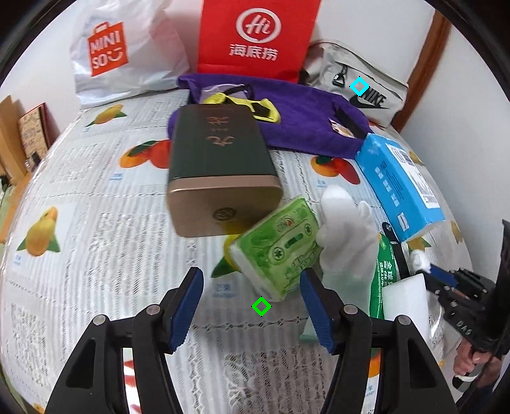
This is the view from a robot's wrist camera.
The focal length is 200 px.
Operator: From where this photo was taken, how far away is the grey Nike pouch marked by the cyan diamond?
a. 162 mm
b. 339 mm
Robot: b
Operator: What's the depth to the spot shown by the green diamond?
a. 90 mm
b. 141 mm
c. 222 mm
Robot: b
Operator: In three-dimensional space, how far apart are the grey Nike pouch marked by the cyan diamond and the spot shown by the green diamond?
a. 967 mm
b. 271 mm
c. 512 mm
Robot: c
